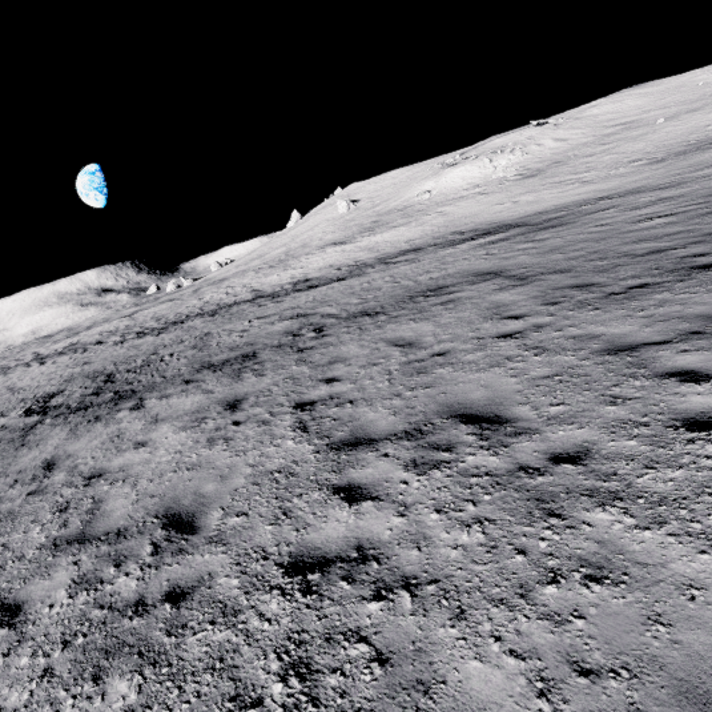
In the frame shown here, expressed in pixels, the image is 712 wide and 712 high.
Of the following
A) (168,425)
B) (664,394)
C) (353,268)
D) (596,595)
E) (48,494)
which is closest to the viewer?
(596,595)

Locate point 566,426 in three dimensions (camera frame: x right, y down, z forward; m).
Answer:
(2.36, 0.78, 4.93)

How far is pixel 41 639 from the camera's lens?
4.27 metres

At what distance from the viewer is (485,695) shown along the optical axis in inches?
106

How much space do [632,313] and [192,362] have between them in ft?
43.4

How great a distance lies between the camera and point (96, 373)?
2000 cm

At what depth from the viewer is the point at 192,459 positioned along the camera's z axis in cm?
725

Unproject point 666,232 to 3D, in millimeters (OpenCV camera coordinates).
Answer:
(8514, -3436, 11858)

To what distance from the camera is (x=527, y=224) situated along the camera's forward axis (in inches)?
875

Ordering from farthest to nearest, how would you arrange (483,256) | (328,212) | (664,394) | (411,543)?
(328,212) > (483,256) > (664,394) > (411,543)

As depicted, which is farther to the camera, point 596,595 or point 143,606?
point 143,606

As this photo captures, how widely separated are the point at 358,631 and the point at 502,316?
7.47m

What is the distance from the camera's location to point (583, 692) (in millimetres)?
2551

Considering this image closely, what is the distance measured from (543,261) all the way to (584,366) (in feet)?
26.3

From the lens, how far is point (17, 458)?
1057cm

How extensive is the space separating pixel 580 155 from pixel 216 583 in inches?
1874

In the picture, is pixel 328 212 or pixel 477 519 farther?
pixel 328 212

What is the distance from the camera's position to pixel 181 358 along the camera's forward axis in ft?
54.5

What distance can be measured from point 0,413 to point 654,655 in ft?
74.3

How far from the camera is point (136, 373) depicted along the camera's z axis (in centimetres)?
1669

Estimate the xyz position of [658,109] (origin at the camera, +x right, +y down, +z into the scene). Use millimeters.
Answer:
(31640, -25933, 44538)

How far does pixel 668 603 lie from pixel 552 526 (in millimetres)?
916
